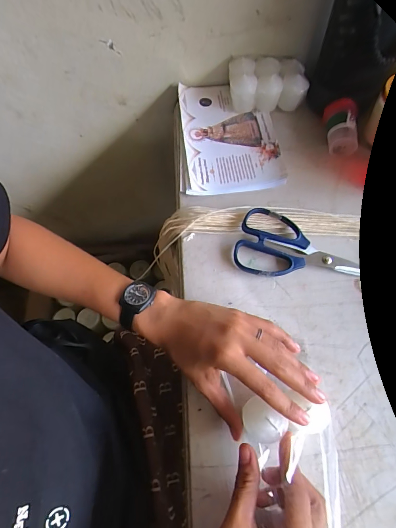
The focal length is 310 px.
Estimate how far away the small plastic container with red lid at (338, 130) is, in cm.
44.7
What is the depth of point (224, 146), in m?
0.469
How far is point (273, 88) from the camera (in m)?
0.466
